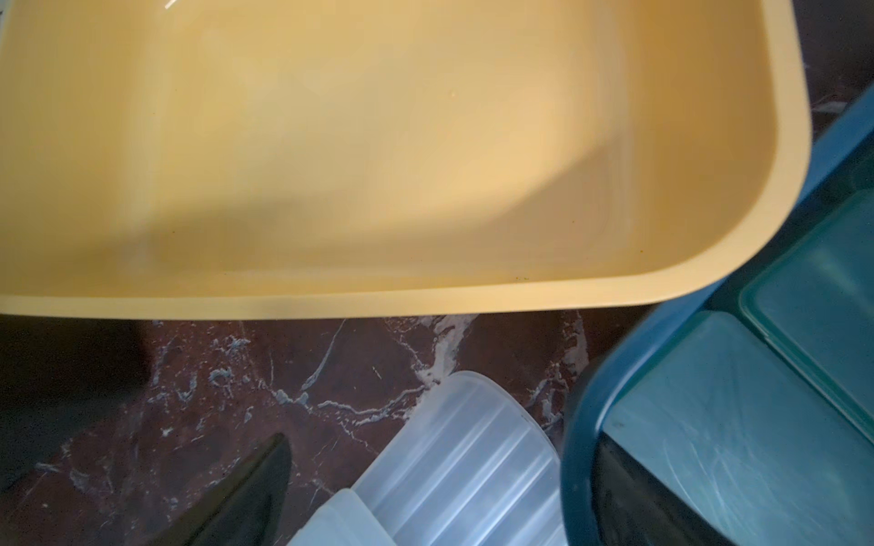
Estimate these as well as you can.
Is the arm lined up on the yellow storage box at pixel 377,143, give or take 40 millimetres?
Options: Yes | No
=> No
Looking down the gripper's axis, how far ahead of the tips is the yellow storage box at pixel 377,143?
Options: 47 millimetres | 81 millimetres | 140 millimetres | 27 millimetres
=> 140 millimetres
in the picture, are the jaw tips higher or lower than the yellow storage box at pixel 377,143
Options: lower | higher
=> lower
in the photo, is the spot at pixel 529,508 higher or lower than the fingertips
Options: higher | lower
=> lower
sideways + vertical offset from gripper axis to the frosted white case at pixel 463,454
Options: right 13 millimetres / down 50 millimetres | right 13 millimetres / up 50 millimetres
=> right 13 millimetres / down 50 millimetres
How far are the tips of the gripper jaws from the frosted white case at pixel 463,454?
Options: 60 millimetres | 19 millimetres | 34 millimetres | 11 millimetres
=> 60 millimetres
